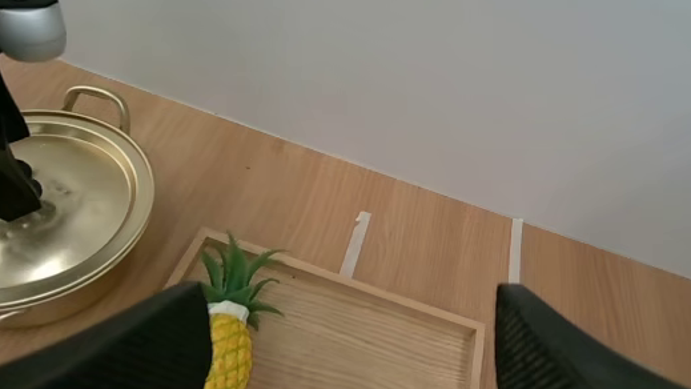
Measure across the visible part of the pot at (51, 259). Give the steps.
Real span ≈ 17.8 cm
Opposite edges: (67, 92), (67, 315)
Span in pixels = 315 − 92 = 223 px
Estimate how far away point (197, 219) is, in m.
0.47
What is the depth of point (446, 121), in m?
0.50
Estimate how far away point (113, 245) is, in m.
0.36
